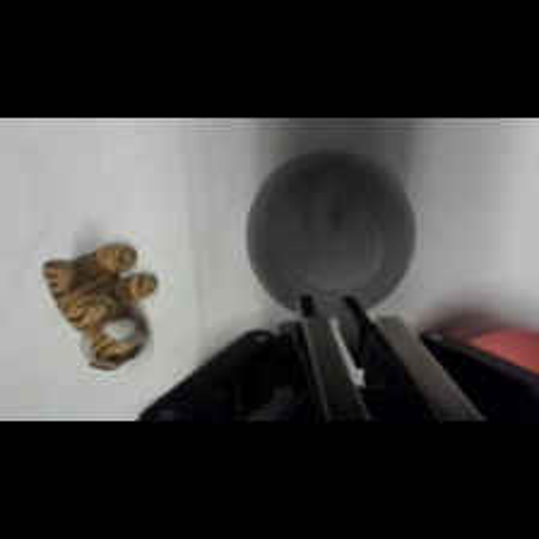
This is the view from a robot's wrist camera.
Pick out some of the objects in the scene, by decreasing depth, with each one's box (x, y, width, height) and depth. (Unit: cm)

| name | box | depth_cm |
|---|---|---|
| tiger plush toy | [43, 245, 113, 126] | 29.8 |
| gray bowl | [248, 152, 168, 166] | 24.7 |

